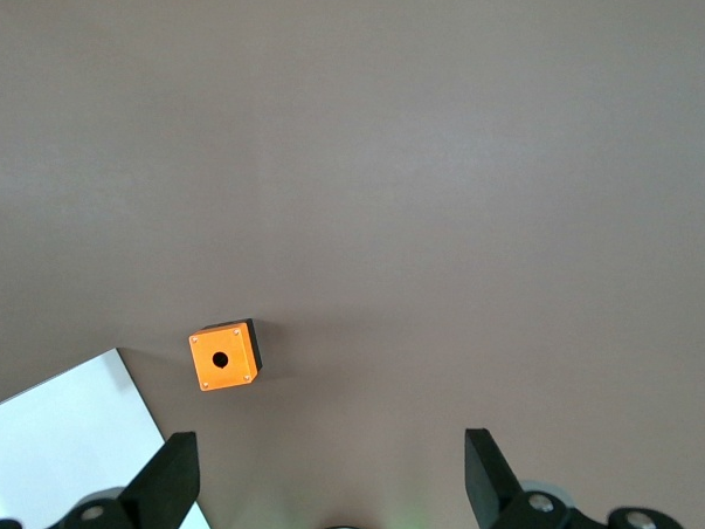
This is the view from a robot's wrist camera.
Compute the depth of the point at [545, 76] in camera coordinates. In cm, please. Looking through the camera, the point at [545, 76] is about 61.0 cm away.
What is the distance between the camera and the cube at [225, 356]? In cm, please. Along the camera's viewing axis, the cube at [225, 356] is 61.2 cm out.
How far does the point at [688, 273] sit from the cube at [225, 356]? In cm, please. Between the cube at [225, 356] and the point at [688, 273], the distance is 65.6 cm.
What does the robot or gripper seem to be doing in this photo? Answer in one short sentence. It seems to be approaching a small object, perhaps to pick it up.
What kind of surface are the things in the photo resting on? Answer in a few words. A plain, smooth greyish-brown surface
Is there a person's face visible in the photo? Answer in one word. No
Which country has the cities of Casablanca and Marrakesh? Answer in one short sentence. Casablanca and Marrakesh are in Morocco.
